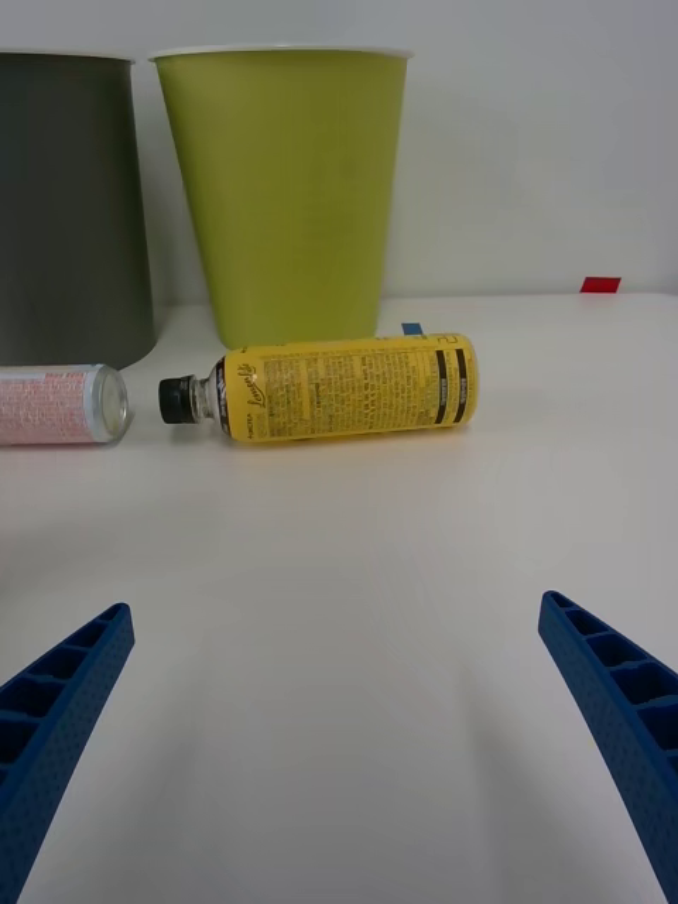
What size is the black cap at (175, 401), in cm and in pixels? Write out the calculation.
Actual span ≈ 2.8 cm
Opposite edges: (175, 379), (176, 423)
Span in the image = √((176 - 175)² + (423 - 379)²) = 44 px
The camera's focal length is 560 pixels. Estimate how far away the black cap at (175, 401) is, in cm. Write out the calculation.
Distance from the camera = focal length × actual span / span in the image = 560 × 2.8 / 44 = 35.6 cm
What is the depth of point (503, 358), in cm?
49.6
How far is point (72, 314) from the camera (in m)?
0.432
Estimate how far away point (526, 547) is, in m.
0.294
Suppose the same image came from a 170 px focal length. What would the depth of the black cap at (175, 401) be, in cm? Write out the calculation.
Distance from the camera = focal length × actual span / span in the image = 170 × 2.8 / 44 = 10.8 cm
